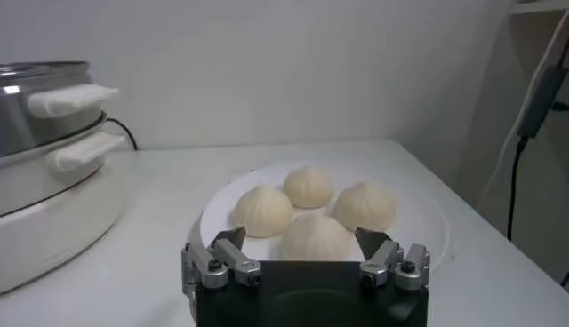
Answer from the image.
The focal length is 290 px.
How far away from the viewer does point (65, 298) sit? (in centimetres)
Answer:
Approx. 30.6 cm
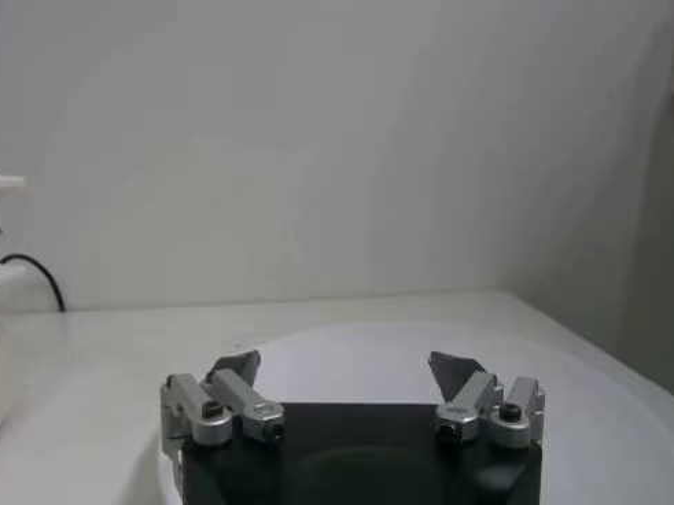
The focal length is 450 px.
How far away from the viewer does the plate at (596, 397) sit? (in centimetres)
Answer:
Approx. 33.8 cm
